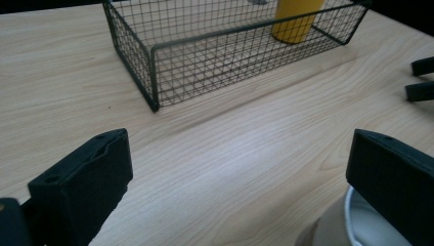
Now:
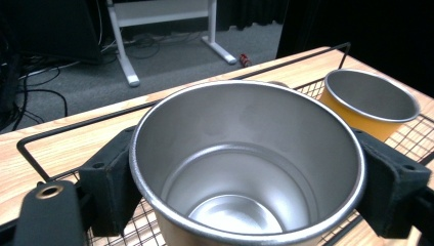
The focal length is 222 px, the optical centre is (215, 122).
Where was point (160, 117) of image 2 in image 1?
out of view
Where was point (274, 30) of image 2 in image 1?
out of view
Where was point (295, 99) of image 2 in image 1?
out of view
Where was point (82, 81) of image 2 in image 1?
hidden
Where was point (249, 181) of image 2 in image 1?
out of view
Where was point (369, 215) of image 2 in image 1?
on the gripper
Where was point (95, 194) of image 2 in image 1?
on the gripper
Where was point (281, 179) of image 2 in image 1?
out of view
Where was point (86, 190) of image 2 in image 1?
on the gripper
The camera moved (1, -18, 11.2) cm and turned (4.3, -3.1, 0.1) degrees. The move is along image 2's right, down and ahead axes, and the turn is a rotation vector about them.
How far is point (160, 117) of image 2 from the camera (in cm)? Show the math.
In image 1: out of view, so can't triangulate
Estimated depth ≈ 8.7 cm
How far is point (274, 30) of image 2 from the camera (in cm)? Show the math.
In image 1: out of view, so can't triangulate
Estimated depth ≈ 224.9 cm
